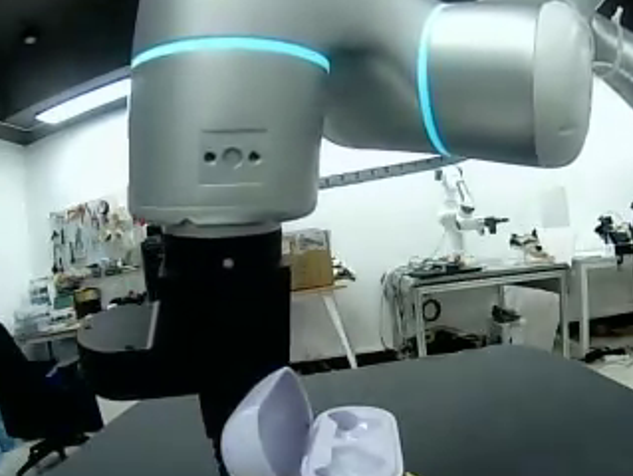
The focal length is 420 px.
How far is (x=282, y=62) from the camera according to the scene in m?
0.162

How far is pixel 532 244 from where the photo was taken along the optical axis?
7.644 ft

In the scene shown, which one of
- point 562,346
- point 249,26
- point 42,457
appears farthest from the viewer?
point 562,346

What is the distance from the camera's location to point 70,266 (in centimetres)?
323.0

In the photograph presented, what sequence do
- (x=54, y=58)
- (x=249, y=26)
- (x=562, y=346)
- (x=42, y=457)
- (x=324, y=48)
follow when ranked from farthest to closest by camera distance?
(x=54, y=58) → (x=562, y=346) → (x=42, y=457) → (x=324, y=48) → (x=249, y=26)

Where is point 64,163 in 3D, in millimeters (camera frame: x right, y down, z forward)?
(-2309, -789, 3331)

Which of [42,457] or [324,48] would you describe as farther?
[42,457]

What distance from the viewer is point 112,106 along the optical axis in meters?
3.305

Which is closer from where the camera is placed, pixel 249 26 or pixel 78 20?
pixel 249 26

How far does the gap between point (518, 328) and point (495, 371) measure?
97.26 inches

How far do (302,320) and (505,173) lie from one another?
1873 millimetres

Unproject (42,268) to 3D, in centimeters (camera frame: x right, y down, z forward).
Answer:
(-252.2, 14.7, 326.0)

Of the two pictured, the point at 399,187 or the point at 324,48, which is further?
the point at 399,187

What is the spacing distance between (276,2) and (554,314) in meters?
2.705

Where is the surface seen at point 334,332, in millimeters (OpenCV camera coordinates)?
(128, 686, 3001)

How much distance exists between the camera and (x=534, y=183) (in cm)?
287.1

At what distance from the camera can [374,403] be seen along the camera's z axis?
48.5 cm

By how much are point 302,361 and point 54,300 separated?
7.288ft

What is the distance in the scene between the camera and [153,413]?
0.555 metres

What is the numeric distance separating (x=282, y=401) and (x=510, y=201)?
10.308ft

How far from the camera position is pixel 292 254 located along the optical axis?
244.4 cm

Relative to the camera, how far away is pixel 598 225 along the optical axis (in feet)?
8.927

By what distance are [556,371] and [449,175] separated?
7.797ft
